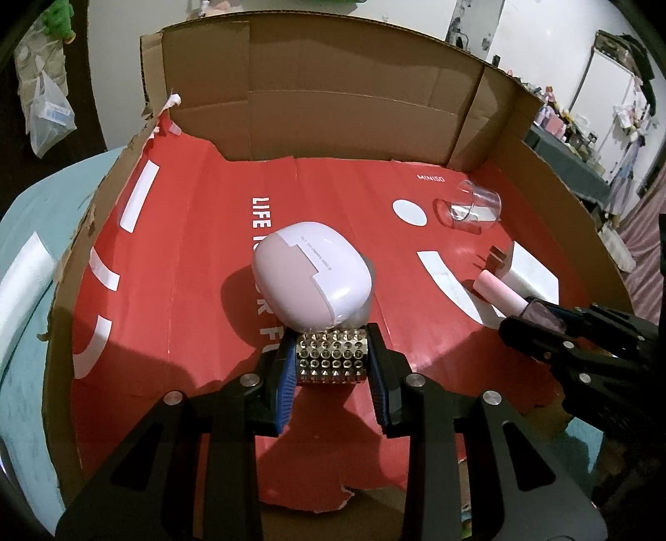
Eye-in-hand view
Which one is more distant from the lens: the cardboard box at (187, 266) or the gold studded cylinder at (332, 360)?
The cardboard box
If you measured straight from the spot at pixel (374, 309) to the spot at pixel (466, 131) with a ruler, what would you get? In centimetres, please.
About 22.4 cm
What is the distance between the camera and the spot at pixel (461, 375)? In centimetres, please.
About 12.5 cm
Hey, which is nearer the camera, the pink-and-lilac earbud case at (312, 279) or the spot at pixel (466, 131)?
The pink-and-lilac earbud case at (312, 279)
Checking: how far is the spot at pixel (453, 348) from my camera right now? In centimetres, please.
About 13.5 cm
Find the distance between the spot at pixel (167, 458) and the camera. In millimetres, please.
About 41 mm
